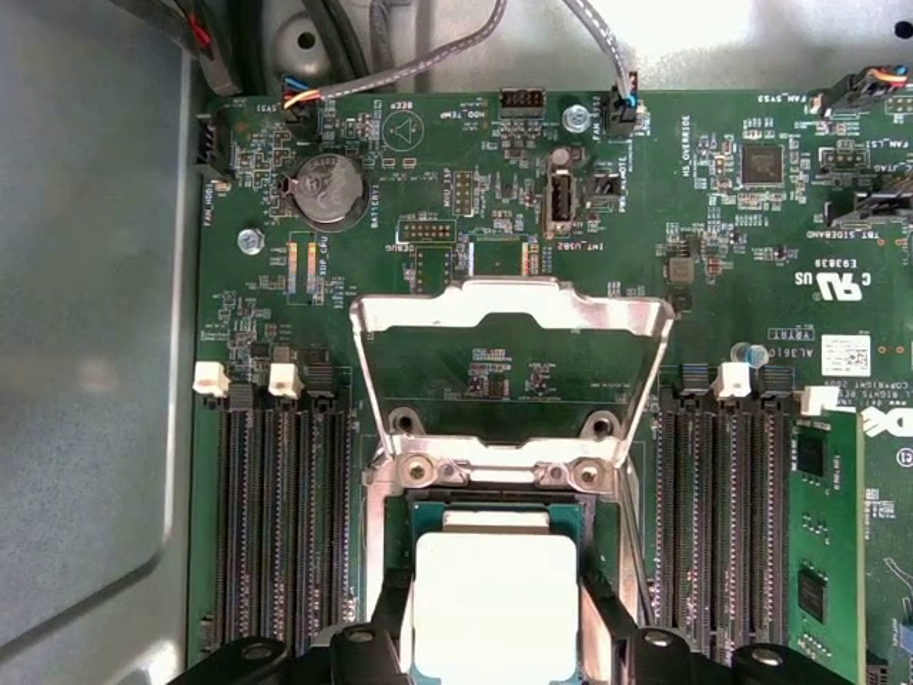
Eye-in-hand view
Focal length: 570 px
the chip at column 762, row 160 aperture needed (cm) = 1.1
distance from camera to the green motherboard (cm) = 15.8
